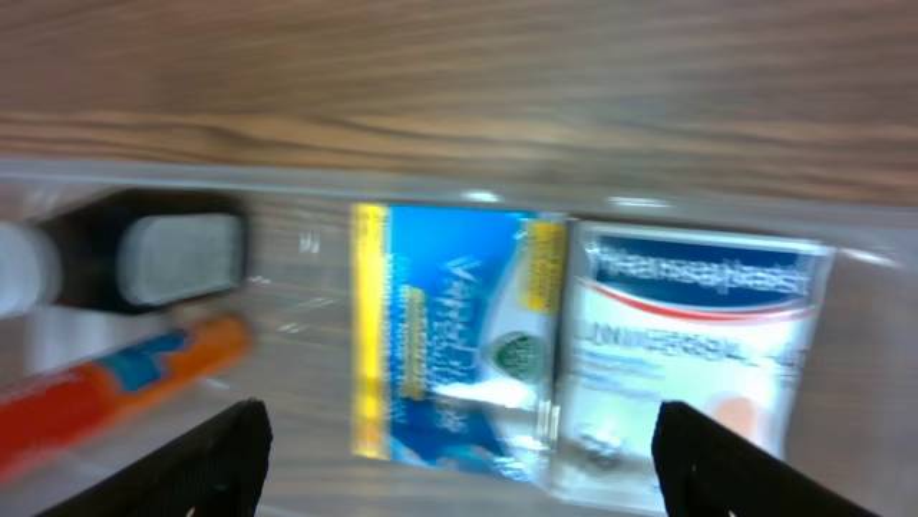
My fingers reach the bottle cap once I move 13 cm left, 1 cm up and 5 cm forward.
